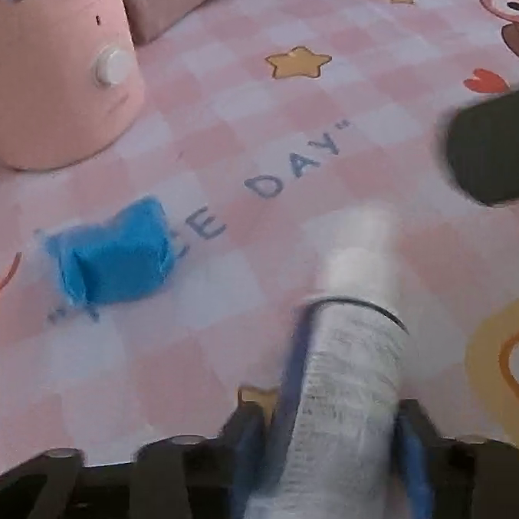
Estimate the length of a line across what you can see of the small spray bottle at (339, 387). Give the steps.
Physical size ≈ 2.8 cm
Edges: (283, 373), (397, 403)
Size in pixels = sqrt((397 - 283)^2 + (403 - 373)^2) = 118 px
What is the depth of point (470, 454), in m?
0.098
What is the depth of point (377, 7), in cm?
34.1
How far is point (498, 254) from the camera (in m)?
0.212
